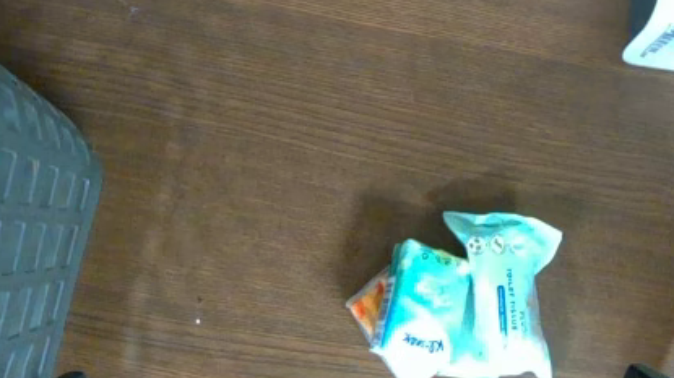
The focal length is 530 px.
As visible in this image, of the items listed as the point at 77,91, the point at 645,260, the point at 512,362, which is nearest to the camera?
the point at 512,362

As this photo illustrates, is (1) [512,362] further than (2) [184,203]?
No

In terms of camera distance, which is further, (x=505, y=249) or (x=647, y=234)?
(x=647, y=234)

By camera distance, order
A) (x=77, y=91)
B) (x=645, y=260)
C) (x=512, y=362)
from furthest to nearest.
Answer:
(x=77, y=91)
(x=645, y=260)
(x=512, y=362)

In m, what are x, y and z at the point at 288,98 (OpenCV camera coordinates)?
(-0.036, -0.068, 0.404)

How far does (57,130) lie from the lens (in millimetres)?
319

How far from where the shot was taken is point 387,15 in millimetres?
411

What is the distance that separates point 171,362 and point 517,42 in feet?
1.16

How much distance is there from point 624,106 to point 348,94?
21.2 centimetres

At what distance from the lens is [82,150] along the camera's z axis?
35.8 cm

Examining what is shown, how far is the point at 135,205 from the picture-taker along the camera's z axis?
1.299 feet

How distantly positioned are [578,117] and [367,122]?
0.16 m

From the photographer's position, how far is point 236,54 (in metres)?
0.41

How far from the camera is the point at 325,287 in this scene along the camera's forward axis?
0.39 m

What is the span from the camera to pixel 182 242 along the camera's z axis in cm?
39.2

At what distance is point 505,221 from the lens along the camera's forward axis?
35.7 cm

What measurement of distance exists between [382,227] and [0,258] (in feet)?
0.78

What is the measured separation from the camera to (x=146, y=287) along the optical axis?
38.8 centimetres

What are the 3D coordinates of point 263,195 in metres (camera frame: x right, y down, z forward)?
(-0.054, 0.005, 0.395)

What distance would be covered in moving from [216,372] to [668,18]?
39.9cm

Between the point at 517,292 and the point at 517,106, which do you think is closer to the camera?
the point at 517,292

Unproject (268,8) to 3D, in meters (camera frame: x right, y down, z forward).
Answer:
(-0.052, -0.138, 0.413)

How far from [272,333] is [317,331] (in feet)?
0.11
